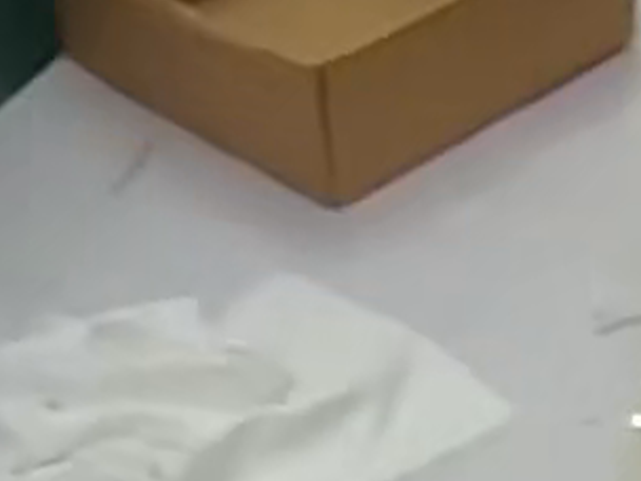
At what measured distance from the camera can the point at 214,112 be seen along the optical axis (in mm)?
704

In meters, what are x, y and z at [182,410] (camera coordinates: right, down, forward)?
(-0.045, 0.056, 0.548)

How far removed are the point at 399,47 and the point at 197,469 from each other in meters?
0.210

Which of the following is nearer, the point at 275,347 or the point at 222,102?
the point at 275,347

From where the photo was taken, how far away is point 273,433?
0.550 m

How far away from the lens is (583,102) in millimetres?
730

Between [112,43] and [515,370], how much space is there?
0.849 ft

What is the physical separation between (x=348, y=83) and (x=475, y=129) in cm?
8.8

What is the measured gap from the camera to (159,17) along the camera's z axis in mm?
705

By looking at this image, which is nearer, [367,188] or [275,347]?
[275,347]

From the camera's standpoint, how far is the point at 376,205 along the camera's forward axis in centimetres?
67.1

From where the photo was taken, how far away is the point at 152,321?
0.581 metres

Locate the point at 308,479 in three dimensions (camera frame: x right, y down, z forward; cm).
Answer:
(-0.4, 7.7, 53.6)

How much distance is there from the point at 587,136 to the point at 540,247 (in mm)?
82

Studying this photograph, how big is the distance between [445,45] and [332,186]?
76 millimetres

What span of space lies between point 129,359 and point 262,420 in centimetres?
4.9

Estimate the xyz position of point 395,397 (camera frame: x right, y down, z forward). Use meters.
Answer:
(0.026, 0.055, 0.574)

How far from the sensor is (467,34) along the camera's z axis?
2.242 ft

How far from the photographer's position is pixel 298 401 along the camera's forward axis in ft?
1.848

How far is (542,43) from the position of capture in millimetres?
719

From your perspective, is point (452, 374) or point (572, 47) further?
point (572, 47)
